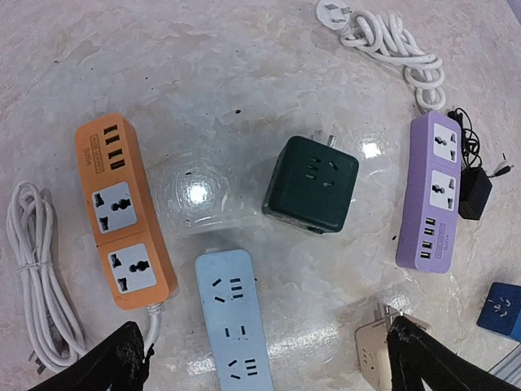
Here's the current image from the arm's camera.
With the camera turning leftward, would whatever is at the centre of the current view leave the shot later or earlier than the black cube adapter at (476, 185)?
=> later
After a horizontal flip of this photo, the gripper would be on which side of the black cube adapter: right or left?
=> right
